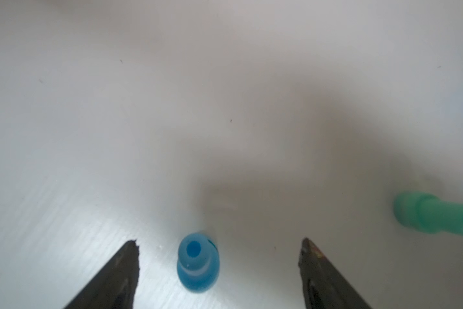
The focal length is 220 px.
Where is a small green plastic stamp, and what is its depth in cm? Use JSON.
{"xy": [424, 213], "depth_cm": 14.8}
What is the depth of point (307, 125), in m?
0.168
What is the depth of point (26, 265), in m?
0.136
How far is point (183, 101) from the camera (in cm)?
16.2
